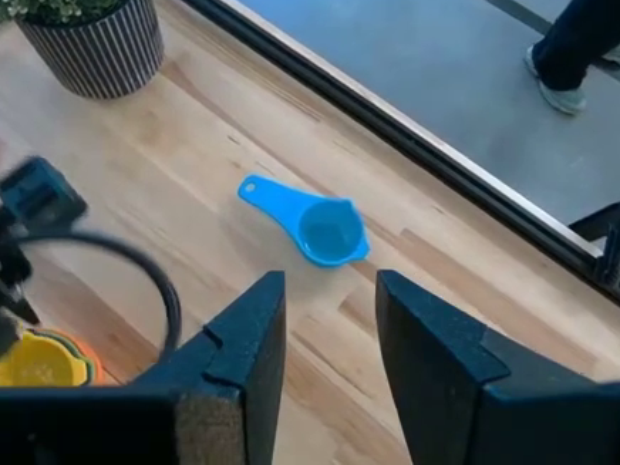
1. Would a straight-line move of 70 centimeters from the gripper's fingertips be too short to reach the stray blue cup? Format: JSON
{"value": false}
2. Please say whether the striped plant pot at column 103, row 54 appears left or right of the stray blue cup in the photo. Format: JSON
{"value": "left"}
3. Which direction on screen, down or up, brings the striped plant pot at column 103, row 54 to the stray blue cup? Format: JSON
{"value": "down"}
